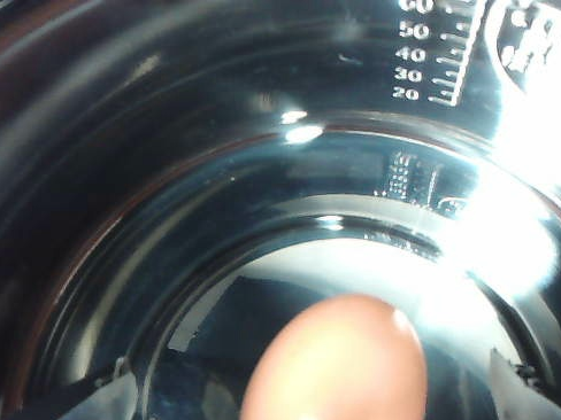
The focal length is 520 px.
**How far is it from the fingertips to the brown egg at pixel (335, 404), in mm? Answer in a sentence.**
I estimate 15 mm.

